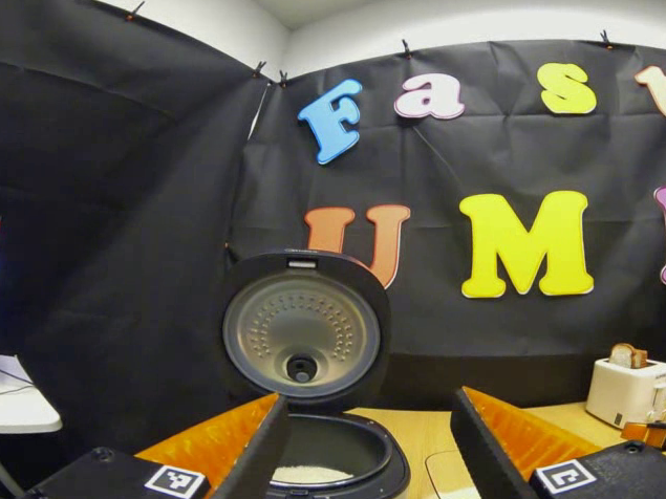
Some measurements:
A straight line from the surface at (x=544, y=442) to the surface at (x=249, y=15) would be two hundred thirty-four centimetres long.
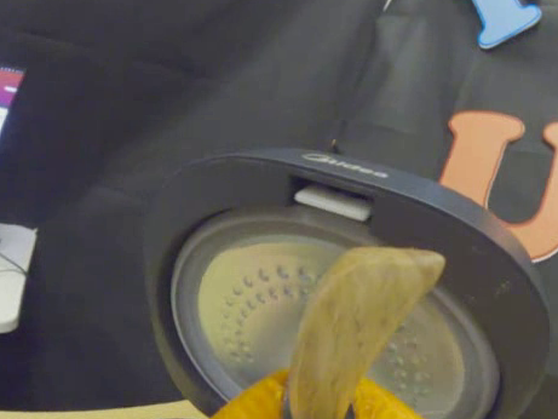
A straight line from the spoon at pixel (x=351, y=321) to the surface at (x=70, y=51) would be one hundred twelve centimetres long.
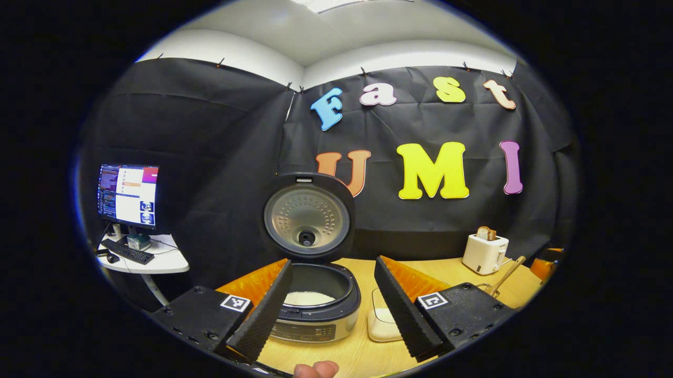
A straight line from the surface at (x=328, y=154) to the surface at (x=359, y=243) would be fifty-seven centimetres long.
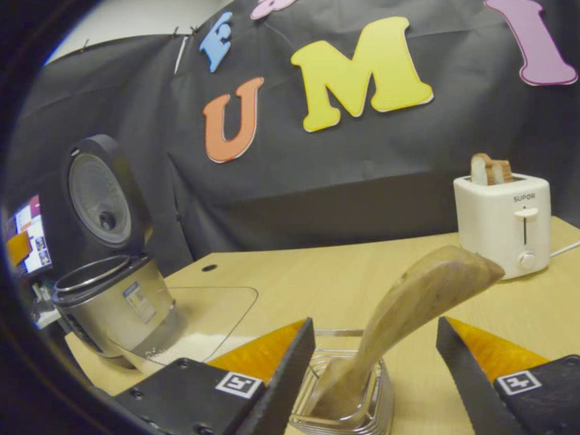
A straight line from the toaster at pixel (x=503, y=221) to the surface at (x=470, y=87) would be thirty-five centimetres long.
